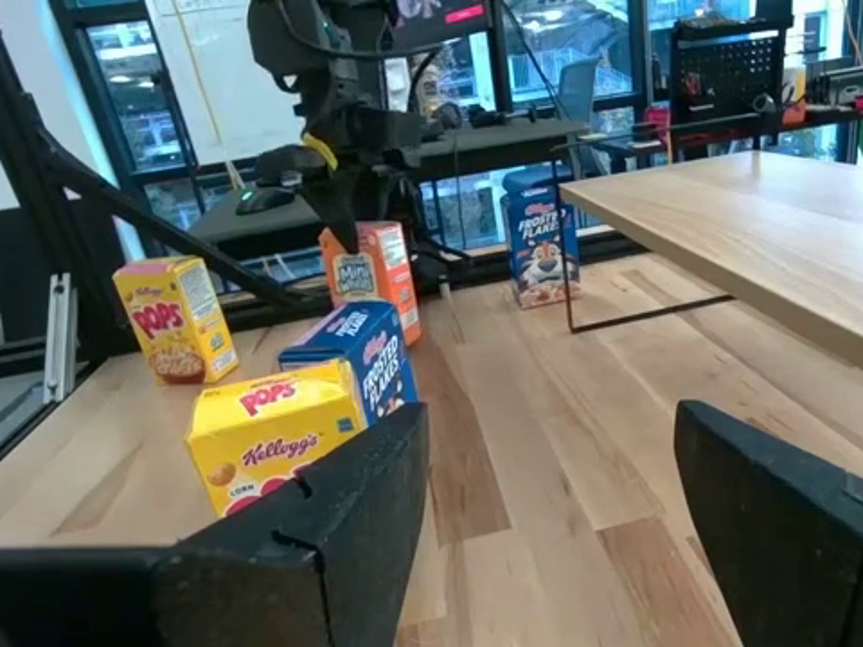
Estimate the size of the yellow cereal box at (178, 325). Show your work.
Physical size ≈ 12.7 cm
Endpoints: (155, 260), (199, 381)
Size in the image = √((199 - 155)² + (381 - 260)²) = 129 px
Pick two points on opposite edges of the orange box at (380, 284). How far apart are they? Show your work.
Physical size ≈ 8.1 cm
Endpoints: (331, 294), (411, 278)
Size in the image = √((411 - 331)² + (294 - 278)²) = 82 px
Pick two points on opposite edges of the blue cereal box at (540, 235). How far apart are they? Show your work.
Physical size ≈ 12.9 cm
Endpoints: (534, 188), (550, 302)
Size in the image = √((550 - 534)² + (302 - 188)²) = 115 px
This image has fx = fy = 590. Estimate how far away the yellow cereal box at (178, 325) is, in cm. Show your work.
Distance = focal length · physical size / size in the image = 590 · 12.7 / 129 = 58.1 cm
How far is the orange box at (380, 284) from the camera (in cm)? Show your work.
Distance = focal length · physical size / size in the image = 590 · 8.1 / 82 = 58.3 cm
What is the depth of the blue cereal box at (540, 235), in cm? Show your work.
Distance = focal length · physical size / size in the image = 590 · 12.9 / 115 = 66.2 cm
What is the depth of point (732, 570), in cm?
8.4
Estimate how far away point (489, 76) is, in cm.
147.7
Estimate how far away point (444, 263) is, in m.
0.79
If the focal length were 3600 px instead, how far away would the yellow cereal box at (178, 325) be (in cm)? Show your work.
Distance = focal length · physical size / size in the image = 3600 · 12.7 / 129 = 354.4 cm
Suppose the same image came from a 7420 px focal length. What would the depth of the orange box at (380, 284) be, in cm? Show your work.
Distance = focal length · physical size / size in the image = 7420 · 8.1 / 82 = 733.0 cm
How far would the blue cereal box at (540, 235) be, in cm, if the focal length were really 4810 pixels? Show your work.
Distance = focal length · physical size / size in the image = 4810 · 12.9 / 115 = 539.6 cm
